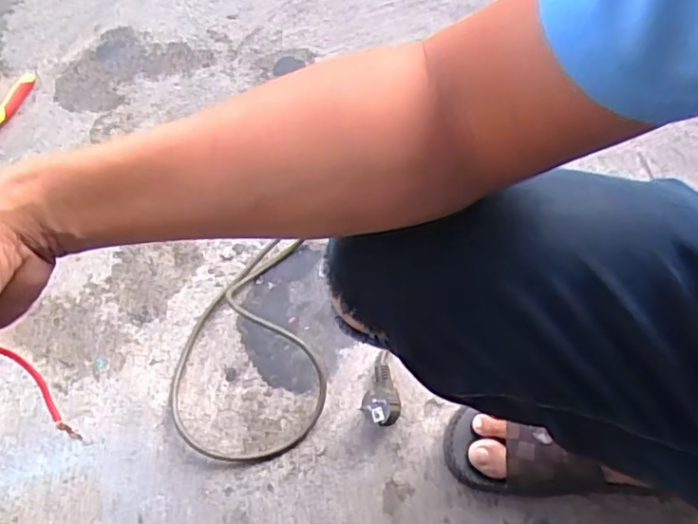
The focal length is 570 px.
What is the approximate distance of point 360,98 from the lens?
270 millimetres

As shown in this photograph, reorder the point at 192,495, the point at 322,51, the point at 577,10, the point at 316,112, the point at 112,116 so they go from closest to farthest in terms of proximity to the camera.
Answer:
the point at 577,10 < the point at 316,112 < the point at 192,495 < the point at 112,116 < the point at 322,51

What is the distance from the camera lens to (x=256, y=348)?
658 millimetres

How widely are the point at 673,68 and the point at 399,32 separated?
2.695 feet

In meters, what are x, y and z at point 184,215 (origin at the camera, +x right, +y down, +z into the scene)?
(-0.084, -0.024, 0.285)

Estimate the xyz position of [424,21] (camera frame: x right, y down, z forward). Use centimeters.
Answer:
(13.0, -41.7, 97.8)

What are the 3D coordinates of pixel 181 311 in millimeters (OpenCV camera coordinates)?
(-201, 59, 678)

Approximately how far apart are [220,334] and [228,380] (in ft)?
0.184

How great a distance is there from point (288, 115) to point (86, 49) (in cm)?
83.4

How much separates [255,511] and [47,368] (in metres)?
0.290

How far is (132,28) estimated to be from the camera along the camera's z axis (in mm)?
974

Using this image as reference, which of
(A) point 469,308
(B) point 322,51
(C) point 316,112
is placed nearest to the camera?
(C) point 316,112

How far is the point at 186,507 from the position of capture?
1.879ft

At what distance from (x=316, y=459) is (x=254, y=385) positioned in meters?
0.104

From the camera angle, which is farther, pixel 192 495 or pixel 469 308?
pixel 192 495

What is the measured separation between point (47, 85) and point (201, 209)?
77.6 cm

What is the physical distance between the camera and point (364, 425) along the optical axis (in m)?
0.615

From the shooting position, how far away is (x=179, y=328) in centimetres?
66.8

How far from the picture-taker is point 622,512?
1.903ft

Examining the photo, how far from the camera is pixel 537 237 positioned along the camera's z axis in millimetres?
322

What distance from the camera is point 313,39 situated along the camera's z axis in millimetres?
939

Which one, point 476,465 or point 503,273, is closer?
point 503,273
